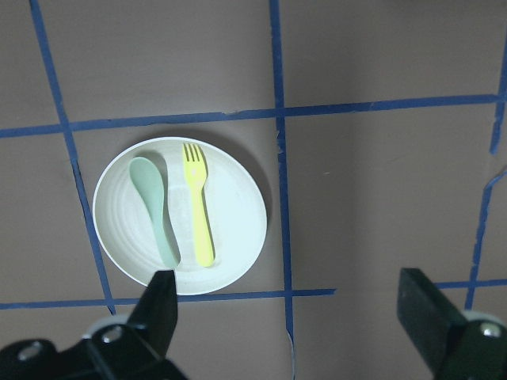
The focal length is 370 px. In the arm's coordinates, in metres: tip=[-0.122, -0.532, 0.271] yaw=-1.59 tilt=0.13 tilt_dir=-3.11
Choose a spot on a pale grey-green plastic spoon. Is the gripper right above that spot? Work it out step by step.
Pale grey-green plastic spoon: pixel (145, 174)
Spot straight below the gripper: (273, 143)
Gap right in the image ≈ -0.146 m
Gap up in the image ≈ -0.033 m
Image right, in the arm's axes = (cos(yaw), sin(yaw)) = (cos(-1.59), sin(-1.59)) = (-0.019, -1.000)
Image up, in the arm's axes = (-sin(yaw), cos(yaw)) = (1.000, -0.019)
Move = gap right × image right + gap up × image up = -0.146 × (-0.019, -1.000) + (-0.033) × (1.000, -0.019) = (-0.030, 0.147) m
Goal = tip + move = (-0.122, -0.532) + (-0.030, 0.147) = (-0.152, -0.385) m
Length of the move = √((-0.030)² + 0.147²) = 0.150 m
Lined up (within 0.02 m)? 0.150 ≥ 0.02, so no
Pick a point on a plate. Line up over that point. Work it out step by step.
Plate: pixel (234, 202)
Spot straight below the gripper: (273, 143)
Gap right in the image ≈ -0.047 m
Gap up in the image ≈ -0.070 m
Image right, in the arm's axes = (cos(yaw), sin(yaw)) = (cos(-1.59), sin(-1.59)) = (-0.019, -1.000)
Image up, in the arm's axes = (-sin(yaw), cos(yaw)) = (1.000, -0.019)
Move = gap right × image right + gap up × image up = -0.047 × (-0.019, -1.000) + (-0.070) × (1.000, -0.019) = (-0.069, 0.048) m
Goal = tip + move = (-0.122, -0.532) + (-0.069, 0.048) = (-0.191, -0.484) m
Length of the move = √((-0.069)² + 0.048²) = 0.084 m
Lined up before the move (within 0.02 m)? 0.084 ≥ 0.02, so no
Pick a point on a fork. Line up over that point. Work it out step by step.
Fork: pixel (194, 161)
Spot straight below the gripper: (273, 143)
Gap right in the image ≈ -0.088 m
Gap up in the image ≈ -0.017 m
Image right, in the arm's axes = (cos(yaw), sin(yaw)) = (cos(-1.59), sin(-1.59)) = (-0.019, -1.000)
Image up, in the arm's axes = (-sin(yaw), cos(yaw)) = (1.000, -0.019)
Move = gap right × image right + gap up × image up = -0.088 × (-0.019, -1.000) + (-0.017) × (1.000, -0.019) = (-0.015, 0.088) m
Goal = tip + move = (-0.122, -0.532) + (-0.015, 0.088) = (-0.137, -0.444) m
Length of the move = √((-0.015)² + 0.088²) = 0.089 m
Lined up before the move (within 0.02 m)? 0.089 ≥ 0.02, so no
